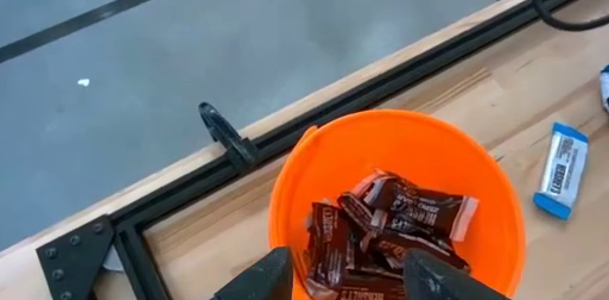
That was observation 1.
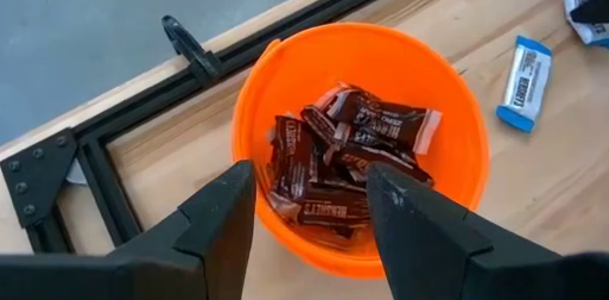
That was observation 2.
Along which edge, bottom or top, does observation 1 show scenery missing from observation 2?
top
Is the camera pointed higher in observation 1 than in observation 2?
yes
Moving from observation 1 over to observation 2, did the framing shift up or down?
down
